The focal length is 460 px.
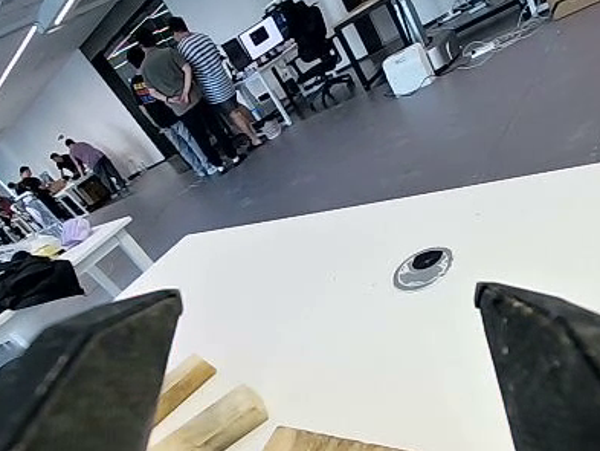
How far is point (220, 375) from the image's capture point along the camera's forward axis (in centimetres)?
46.2

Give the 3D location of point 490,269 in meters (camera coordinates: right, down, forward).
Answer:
(0.149, 0.035, 0.349)

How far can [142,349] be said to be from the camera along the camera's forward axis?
0.274ft

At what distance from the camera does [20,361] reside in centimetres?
6.9

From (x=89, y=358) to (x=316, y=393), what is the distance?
0.307 metres

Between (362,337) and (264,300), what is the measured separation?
18.6 cm

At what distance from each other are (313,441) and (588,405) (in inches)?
8.98

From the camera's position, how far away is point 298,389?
371mm

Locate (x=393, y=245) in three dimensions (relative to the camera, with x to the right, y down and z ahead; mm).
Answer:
(95, 21, 465)

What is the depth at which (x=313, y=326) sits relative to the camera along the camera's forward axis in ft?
1.424

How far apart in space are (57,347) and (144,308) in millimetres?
19

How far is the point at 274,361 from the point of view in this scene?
424 millimetres

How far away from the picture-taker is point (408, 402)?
0.289 m

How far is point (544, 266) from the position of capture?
317 mm

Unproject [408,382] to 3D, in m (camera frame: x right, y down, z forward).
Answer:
(0.074, 0.108, 0.305)

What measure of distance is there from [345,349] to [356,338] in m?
0.013

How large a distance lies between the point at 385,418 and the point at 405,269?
0.521 feet

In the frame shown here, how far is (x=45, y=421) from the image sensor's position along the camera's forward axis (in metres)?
0.061
